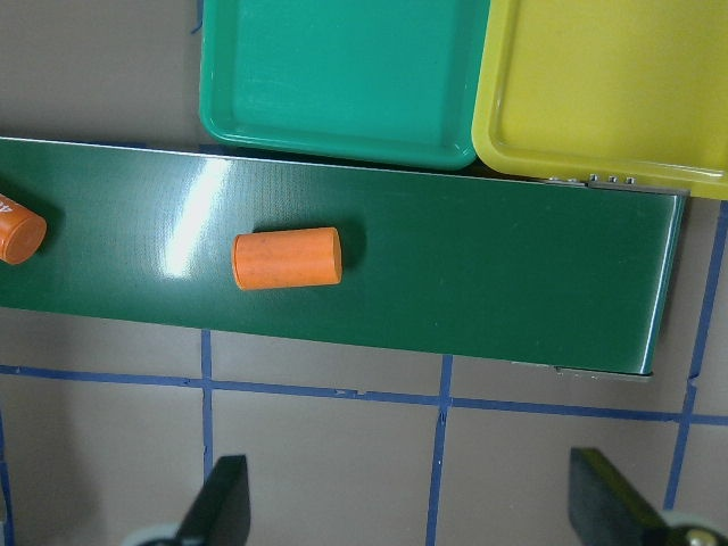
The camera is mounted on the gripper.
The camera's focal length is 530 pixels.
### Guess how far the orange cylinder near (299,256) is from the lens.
About 41.2 centimetres.

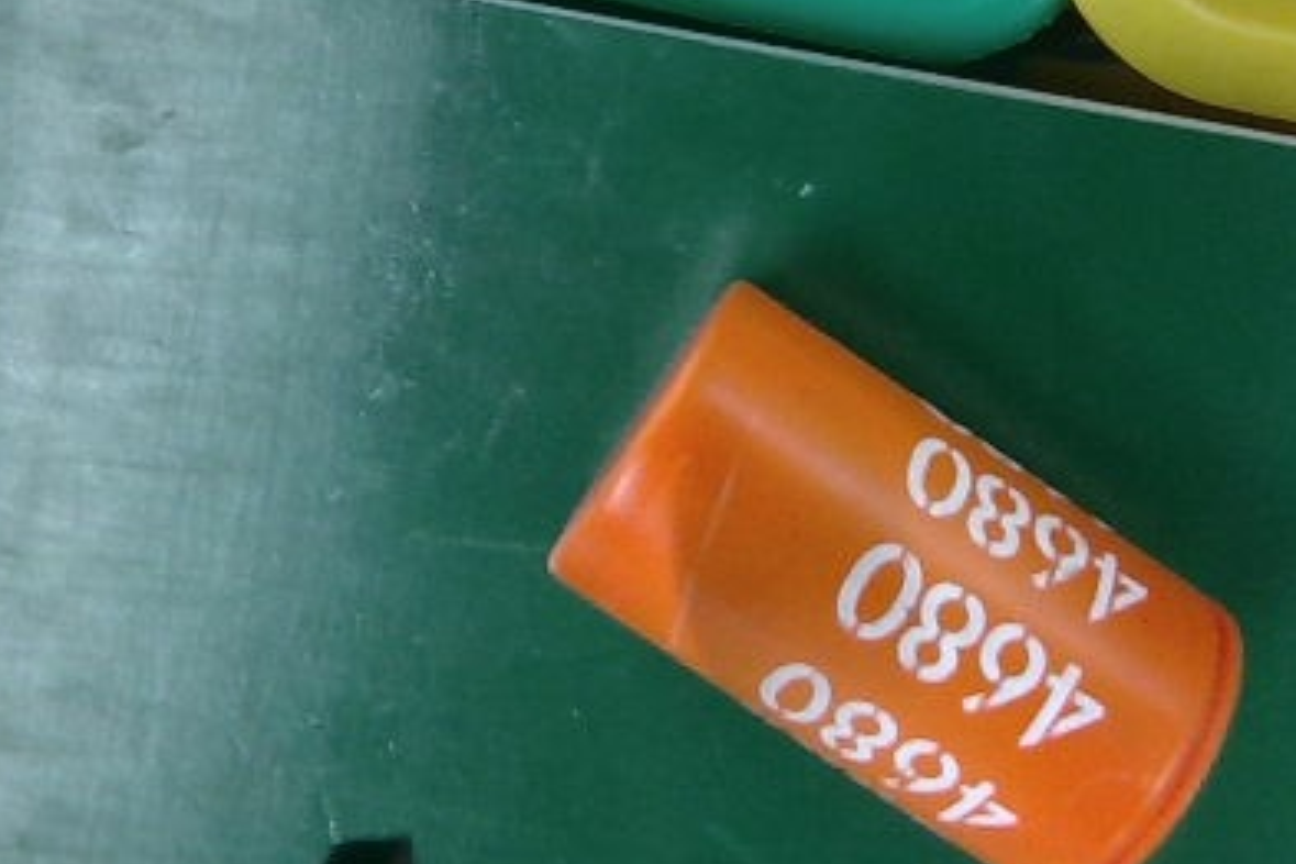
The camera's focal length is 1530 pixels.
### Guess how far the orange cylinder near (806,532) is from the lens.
About 18.8 centimetres.

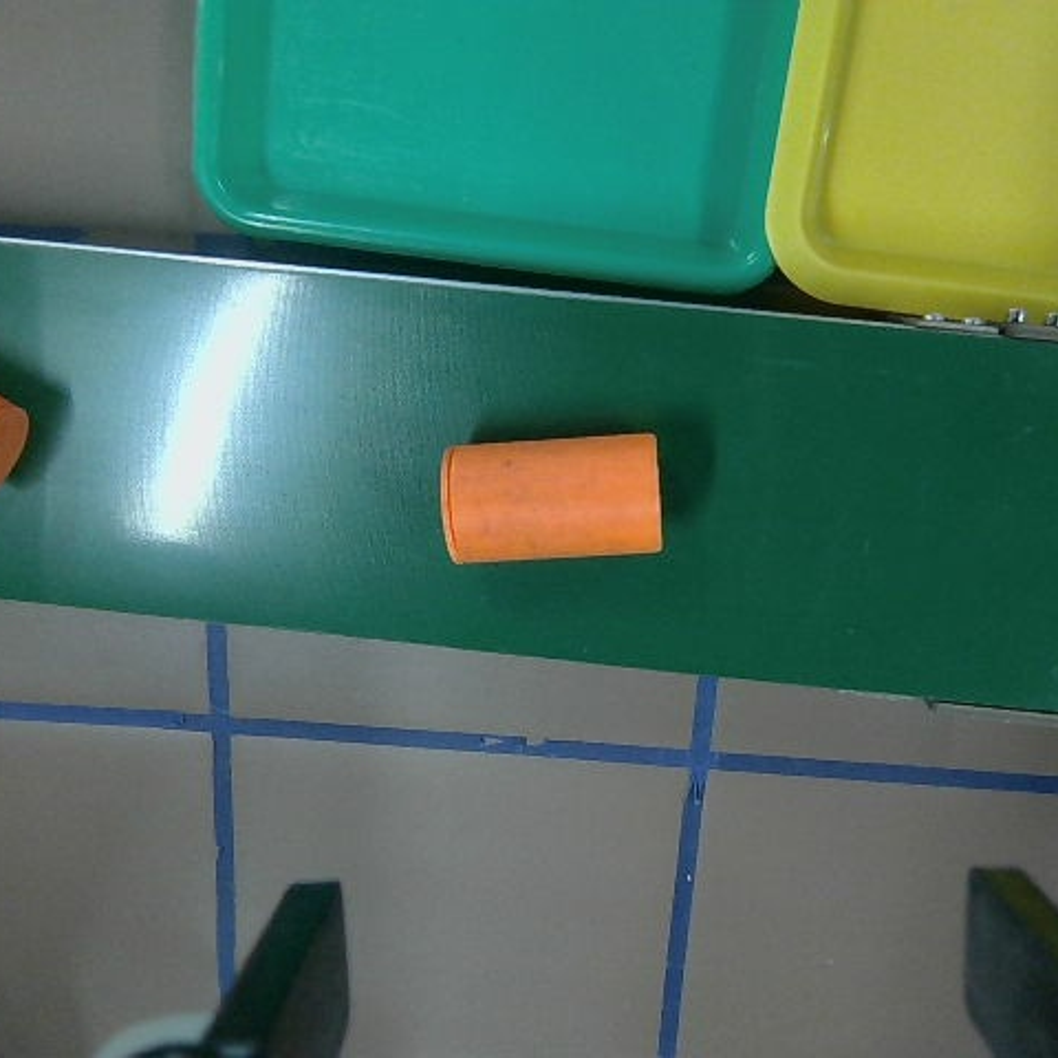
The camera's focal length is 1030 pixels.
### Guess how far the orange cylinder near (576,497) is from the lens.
About 37.6 centimetres.

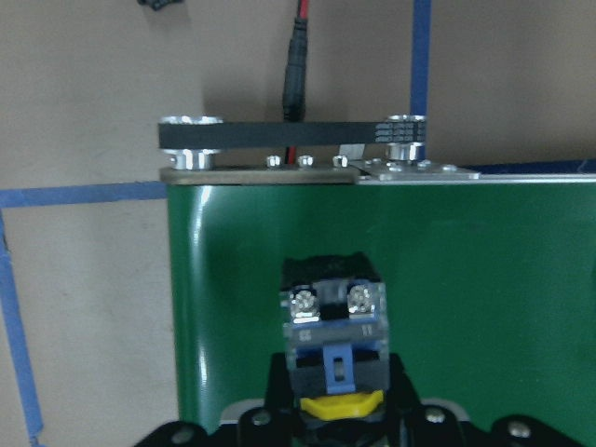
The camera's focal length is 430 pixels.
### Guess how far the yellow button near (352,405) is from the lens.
About 12.5 centimetres.

